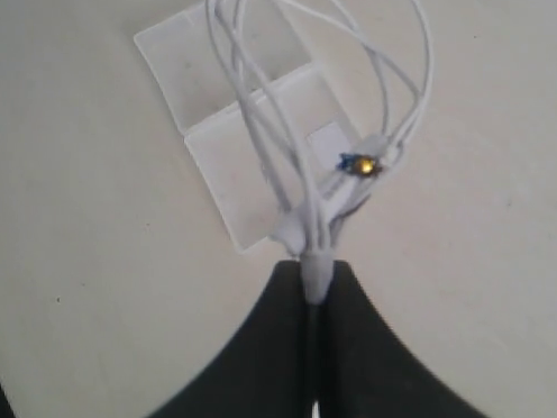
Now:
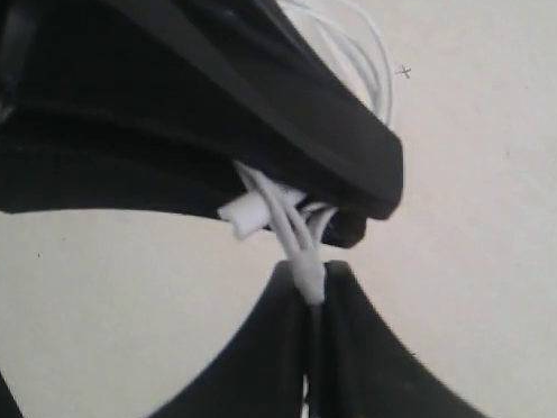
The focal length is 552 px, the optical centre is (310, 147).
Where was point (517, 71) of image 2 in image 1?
[514, 129]
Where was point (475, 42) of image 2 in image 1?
[475, 101]
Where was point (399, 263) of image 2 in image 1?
[407, 310]
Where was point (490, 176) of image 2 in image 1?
[492, 227]
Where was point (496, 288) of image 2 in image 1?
[501, 335]
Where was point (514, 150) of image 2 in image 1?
[514, 202]
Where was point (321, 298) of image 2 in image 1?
on the gripper
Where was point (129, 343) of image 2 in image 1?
[145, 387]
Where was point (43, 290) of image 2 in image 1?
[62, 334]
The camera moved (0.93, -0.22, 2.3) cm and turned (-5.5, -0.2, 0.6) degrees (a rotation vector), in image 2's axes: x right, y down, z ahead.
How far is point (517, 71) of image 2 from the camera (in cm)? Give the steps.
Match in image 1: (514, 129)
Lens distortion: small
Corrected for the turn = (514, 129) rotated by (5.5, 0.2, -0.6) degrees = (517, 73)
Shift in y = 73 − 71 = 2 px, too small to triangulate
Depth ≈ 34.7 cm
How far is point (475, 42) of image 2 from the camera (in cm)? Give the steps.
Match in image 1: (475, 101)
Lens distortion: small
Corrected for the turn = (475, 101) rotated by (5.5, 0.2, -0.6) degrees = (478, 45)
Shift in x = 478 − 475 = 3 px, too small to triangulate
Depth ≈ 35.5 cm
